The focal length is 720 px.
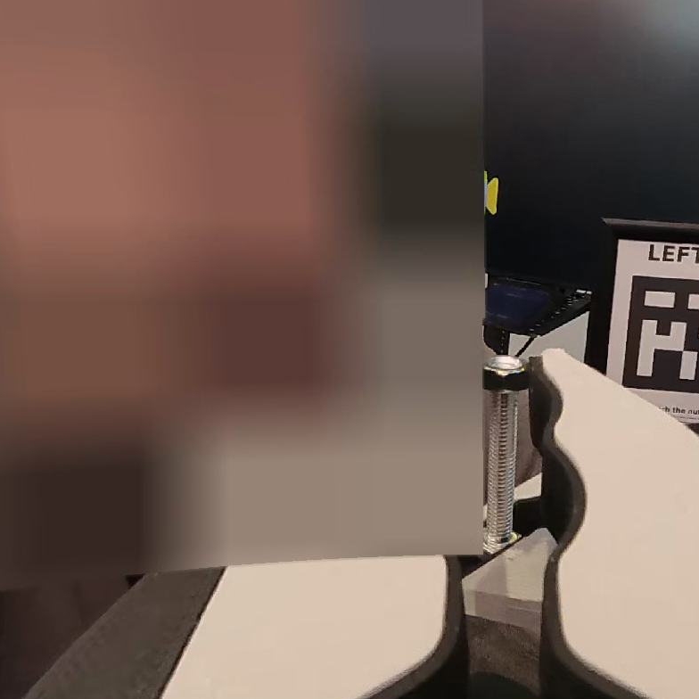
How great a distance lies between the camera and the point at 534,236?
183.5cm

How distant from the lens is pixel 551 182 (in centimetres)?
177.5

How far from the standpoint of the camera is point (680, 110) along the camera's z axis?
1.458m

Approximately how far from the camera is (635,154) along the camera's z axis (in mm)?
1559

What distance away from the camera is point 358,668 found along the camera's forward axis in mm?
70

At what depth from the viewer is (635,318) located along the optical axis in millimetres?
887

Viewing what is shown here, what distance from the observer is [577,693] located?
0.065 m

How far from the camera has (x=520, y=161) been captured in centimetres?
185.4
